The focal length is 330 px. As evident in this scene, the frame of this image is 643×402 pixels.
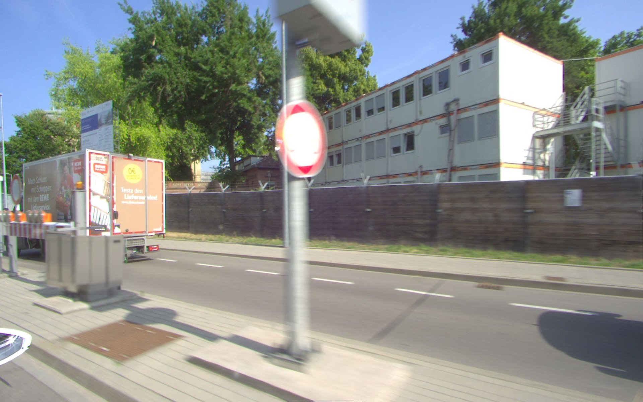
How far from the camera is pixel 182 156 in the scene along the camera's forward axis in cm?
6374

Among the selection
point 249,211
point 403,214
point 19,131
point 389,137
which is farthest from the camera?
point 19,131

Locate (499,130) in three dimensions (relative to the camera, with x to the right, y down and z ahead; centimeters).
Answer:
(808, -336, 1492)

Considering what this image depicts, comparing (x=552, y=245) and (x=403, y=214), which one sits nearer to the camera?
(x=552, y=245)

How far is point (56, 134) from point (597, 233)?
7331 cm

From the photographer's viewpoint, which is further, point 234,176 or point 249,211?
point 234,176

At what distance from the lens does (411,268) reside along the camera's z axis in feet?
26.1

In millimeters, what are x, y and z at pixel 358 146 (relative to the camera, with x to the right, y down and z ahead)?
(2632, -4216, 23688)

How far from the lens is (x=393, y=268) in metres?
8.08

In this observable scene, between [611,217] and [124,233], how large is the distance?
41.8ft

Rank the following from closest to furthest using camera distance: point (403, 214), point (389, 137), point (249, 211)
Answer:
1. point (403, 214)
2. point (249, 211)
3. point (389, 137)

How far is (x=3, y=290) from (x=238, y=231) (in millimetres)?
9685

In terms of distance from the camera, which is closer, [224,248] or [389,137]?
[224,248]

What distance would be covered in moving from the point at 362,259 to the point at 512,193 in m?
4.69

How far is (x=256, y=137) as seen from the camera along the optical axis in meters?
21.0

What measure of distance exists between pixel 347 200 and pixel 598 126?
1205 centimetres

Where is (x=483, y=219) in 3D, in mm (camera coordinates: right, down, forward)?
(4867, 356, 9893)

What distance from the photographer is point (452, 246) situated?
1031cm

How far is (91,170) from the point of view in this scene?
8245mm

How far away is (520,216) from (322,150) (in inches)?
341

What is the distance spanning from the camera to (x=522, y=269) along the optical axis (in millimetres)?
7511

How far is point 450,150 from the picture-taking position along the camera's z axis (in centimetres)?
1701

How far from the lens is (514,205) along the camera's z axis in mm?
9467
